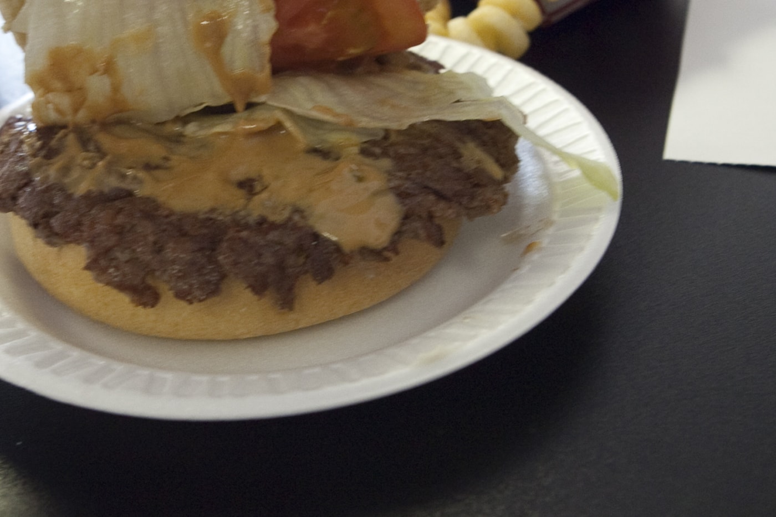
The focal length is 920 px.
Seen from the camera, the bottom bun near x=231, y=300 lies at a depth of 22.6 cm.
